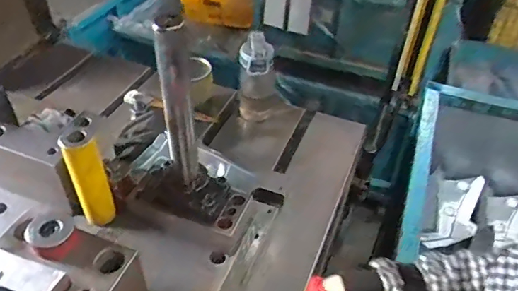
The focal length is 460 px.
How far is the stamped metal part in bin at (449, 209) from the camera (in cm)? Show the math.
Endpoints: (440, 173), (427, 248)
Real size ≈ 21.6 cm
Apparent size = √((440 - 427)² + (248 - 173)²) = 76 px
Depth = focal length × real size / apparent size = 460 × 21.6 / 76 = 130.7 cm
